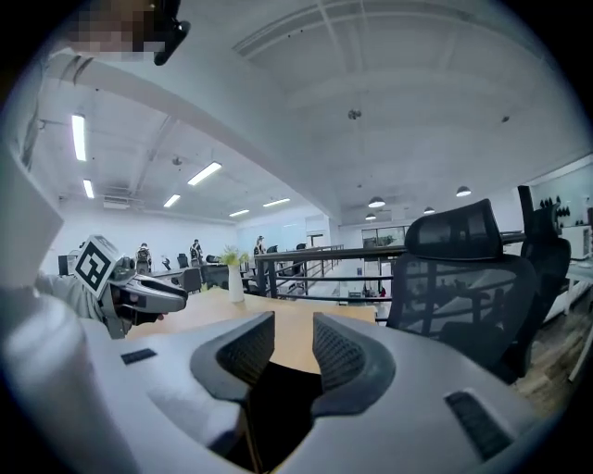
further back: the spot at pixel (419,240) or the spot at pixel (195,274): The spot at pixel (195,274).
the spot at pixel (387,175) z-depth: 3.80 metres.
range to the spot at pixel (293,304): 0.74 metres.
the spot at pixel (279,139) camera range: 1.70 metres.
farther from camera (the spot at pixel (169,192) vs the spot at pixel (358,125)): The spot at pixel (169,192).
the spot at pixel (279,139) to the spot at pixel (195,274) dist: 2.61 metres.
